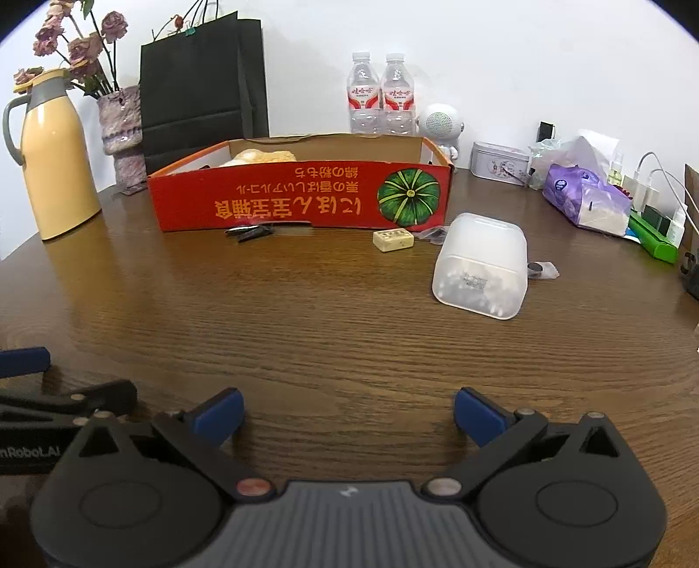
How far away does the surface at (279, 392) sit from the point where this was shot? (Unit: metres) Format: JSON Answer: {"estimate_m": 0.162}
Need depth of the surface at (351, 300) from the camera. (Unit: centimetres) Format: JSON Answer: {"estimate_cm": 22.3}
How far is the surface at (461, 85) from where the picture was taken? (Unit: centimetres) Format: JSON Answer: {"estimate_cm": 48.7}
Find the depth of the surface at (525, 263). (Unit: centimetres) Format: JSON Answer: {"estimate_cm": 19.8}
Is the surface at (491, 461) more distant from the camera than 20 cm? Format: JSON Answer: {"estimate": false}
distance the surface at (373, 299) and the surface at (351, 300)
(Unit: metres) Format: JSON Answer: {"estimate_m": 0.016}
